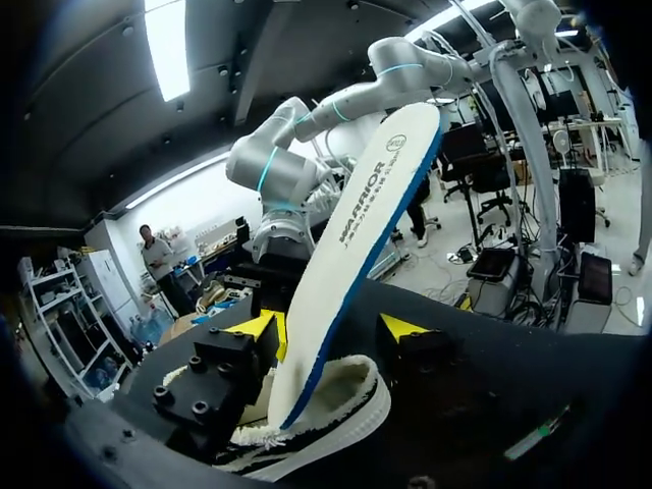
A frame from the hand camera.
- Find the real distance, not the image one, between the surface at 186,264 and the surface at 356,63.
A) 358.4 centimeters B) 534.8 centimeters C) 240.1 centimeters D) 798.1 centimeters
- B) 534.8 centimeters
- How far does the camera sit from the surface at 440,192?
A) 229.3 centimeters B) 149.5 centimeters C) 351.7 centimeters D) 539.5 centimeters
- C) 351.7 centimeters
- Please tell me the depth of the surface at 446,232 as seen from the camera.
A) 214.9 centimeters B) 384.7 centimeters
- A) 214.9 centimeters
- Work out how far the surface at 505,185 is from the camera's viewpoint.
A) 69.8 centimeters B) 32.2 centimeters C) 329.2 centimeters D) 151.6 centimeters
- D) 151.6 centimeters
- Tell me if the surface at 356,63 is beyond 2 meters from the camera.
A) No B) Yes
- B) Yes
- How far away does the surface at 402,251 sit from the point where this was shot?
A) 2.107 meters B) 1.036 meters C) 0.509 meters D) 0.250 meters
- A) 2.107 meters
